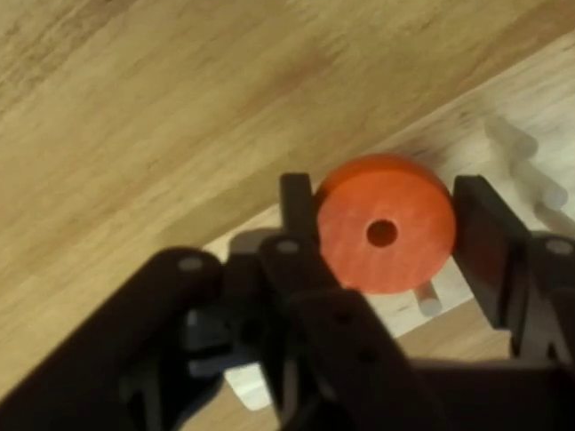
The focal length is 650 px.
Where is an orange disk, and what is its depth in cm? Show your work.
Position in the image: (386, 213)
Opposite edges: (377, 155), (396, 291)
Size in the image = sqrt((396 - 377)^2 + (291 - 155)^2) = 137 px
Real size ≈ 3.4 cm
Depth = focal length * real size / size in the image = 650 * 3.4 / 137 = 16.1 cm
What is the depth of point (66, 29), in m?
0.197
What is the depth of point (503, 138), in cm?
18.0
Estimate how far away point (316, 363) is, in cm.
8.8
